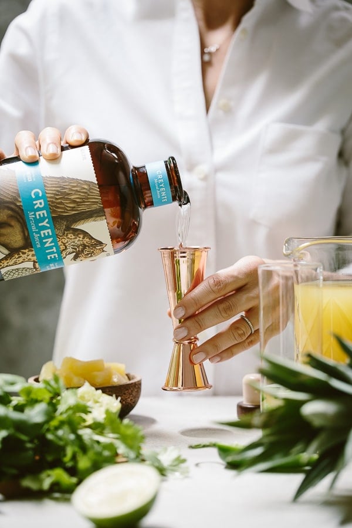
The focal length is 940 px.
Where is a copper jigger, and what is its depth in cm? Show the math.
Pixel: (176, 287)
Opposite edges: (182, 248), (185, 390)
Span in pixels = sqrt((185 - 182)**2 + (390 - 248)**2) = 142 px
Physical span ~ 11.5 cm
Depth = focal length * physical span / span in pixels = 940 * 11.5 / 142 = 76.1 cm
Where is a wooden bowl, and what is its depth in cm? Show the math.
Pixel: (119, 391)
Opposite edges: (28, 379), (139, 395)
Span in pixels = sqrt((139 - 28)**2 + (395 - 379)**2) = 112 px
Physical span ~ 9.2 cm
Depth = focal length * physical span / span in pixels = 940 * 9.2 / 112 = 77.2 cm
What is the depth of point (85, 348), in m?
1.031
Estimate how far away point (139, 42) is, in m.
1.047
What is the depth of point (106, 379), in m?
0.769
